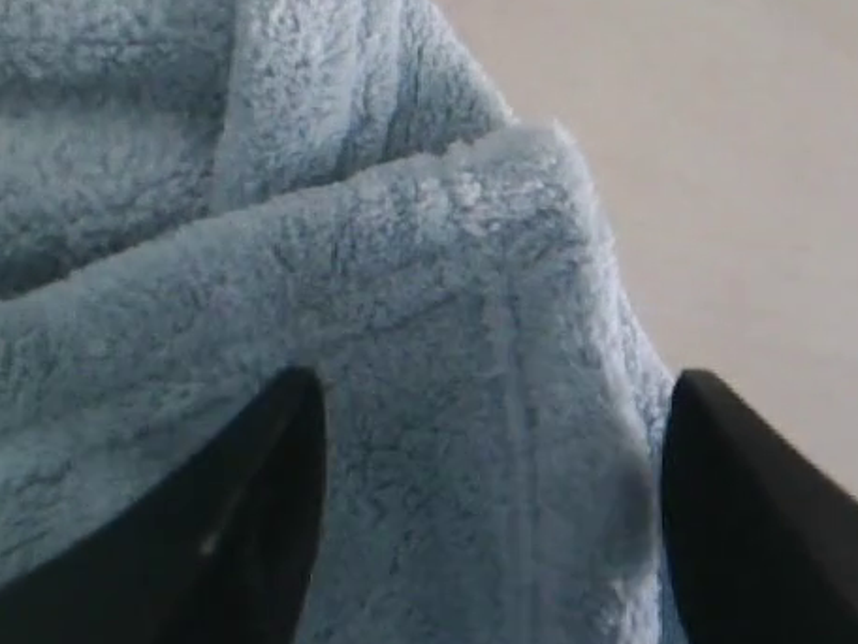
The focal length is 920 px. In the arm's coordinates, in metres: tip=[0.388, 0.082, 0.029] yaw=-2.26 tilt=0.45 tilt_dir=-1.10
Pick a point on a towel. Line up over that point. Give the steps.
Towel: at (471, 339)
Going straight down, the gripper lands at: (484, 416)
Error right in the image ≈ -0.003 m
Error up in the image ≈ 0.011 m
Image right, in the arm's axes = (cos(yaw), sin(yaw)) = (cos(-2.26), sin(-2.26)) = (-0.636, -0.772)
Image up, in the arm's axes = (-sin(yaw), cos(yaw)) = (0.772, -0.636)
Move = error right × image right + error up × image up = -0.003 × (-0.636, -0.772) + 0.011 × (0.772, -0.636) = (0.010, -0.005) m
New position = tip + move = (0.388, 0.082) + (0.010, -0.005) = (0.398, 0.077) m
Distance to move = √(0.010² + (-0.005)²) = 0.011 m
Already lined up (within 0.02 m)? 0.011 < 0.02, so yes
